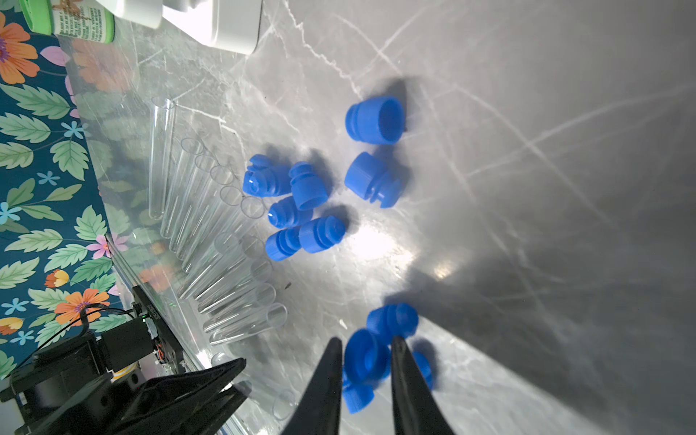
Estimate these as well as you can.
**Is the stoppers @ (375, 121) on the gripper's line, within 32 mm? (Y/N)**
N

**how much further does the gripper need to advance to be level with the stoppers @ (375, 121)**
2.3 cm

